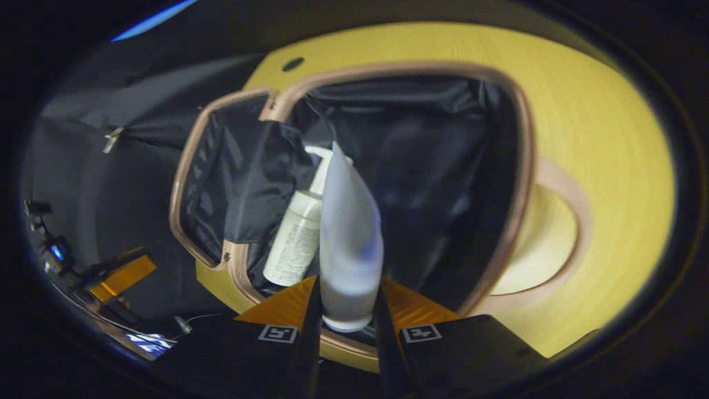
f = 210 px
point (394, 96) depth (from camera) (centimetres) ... 19
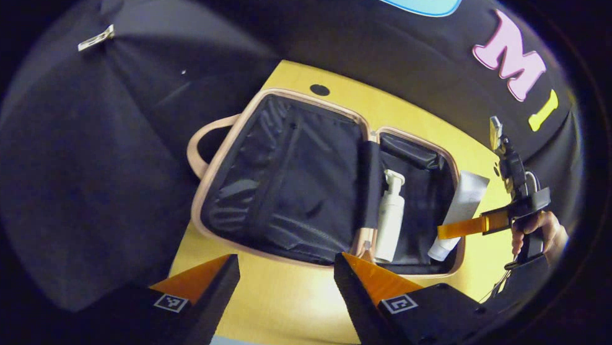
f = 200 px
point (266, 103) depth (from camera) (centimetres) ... 35
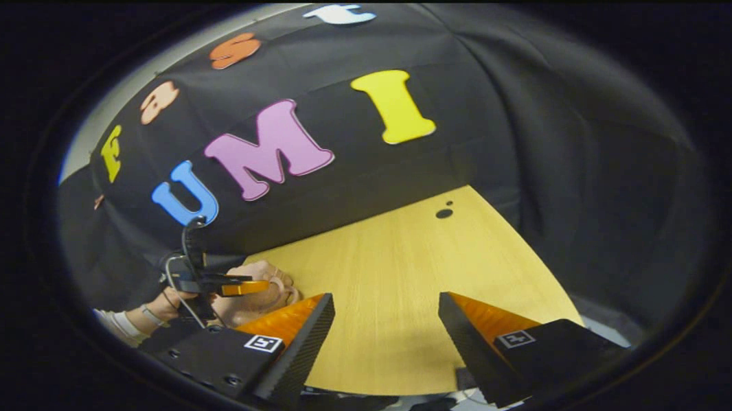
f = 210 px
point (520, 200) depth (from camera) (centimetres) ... 68
